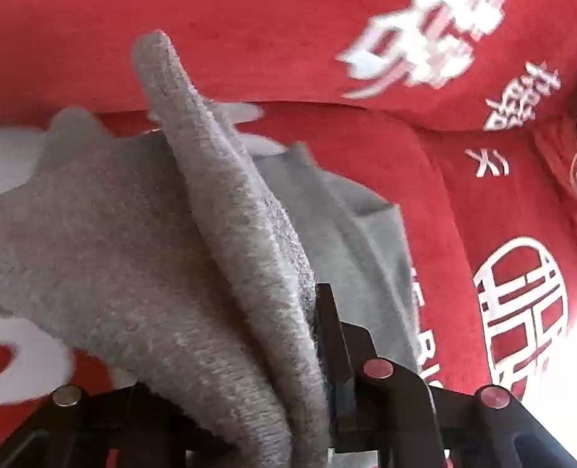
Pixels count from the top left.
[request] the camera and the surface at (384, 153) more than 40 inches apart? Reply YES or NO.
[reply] NO
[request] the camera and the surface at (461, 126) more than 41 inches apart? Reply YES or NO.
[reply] NO
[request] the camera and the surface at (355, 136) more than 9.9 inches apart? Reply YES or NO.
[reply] YES
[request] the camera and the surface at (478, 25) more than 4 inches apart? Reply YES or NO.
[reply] YES
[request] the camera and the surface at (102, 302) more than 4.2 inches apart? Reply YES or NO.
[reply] NO
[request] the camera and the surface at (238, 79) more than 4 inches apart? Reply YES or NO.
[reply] YES
